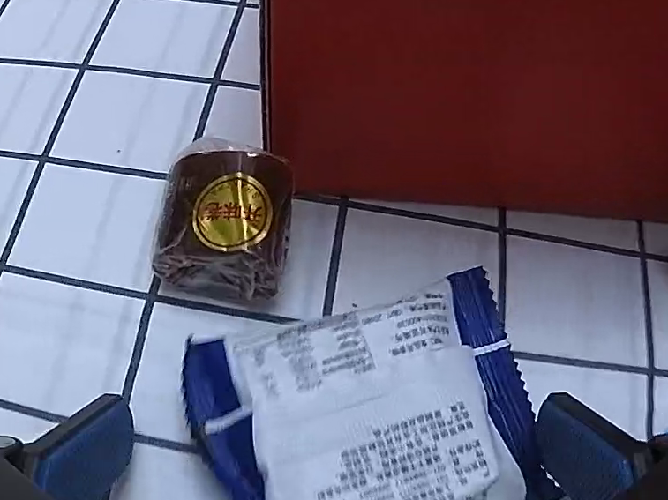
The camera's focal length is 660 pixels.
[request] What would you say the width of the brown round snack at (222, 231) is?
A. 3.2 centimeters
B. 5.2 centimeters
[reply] A
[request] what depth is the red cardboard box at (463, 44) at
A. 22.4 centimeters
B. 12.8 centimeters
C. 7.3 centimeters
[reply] B
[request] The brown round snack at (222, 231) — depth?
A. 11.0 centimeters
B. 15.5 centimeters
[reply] B
